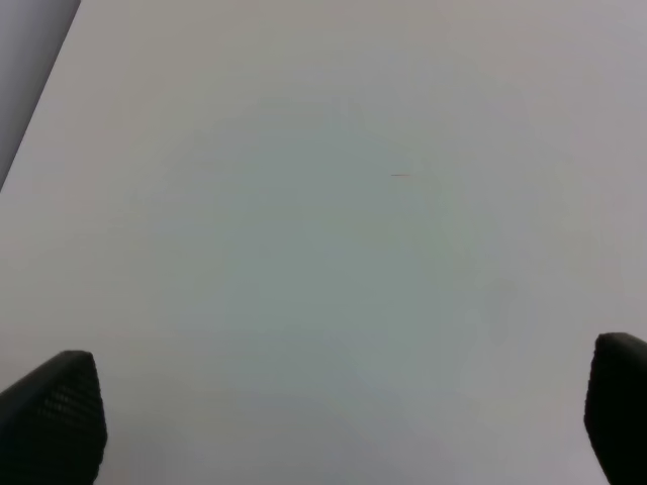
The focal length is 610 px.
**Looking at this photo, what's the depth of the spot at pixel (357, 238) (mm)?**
~428 millimeters

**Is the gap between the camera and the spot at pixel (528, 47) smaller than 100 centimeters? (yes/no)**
yes

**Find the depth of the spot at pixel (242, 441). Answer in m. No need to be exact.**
~0.36 meters

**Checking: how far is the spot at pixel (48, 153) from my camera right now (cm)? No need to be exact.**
~48 centimeters

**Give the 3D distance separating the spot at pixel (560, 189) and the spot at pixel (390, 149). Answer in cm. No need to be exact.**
~13 centimeters

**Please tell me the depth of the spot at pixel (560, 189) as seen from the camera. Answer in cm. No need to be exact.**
~44 centimeters

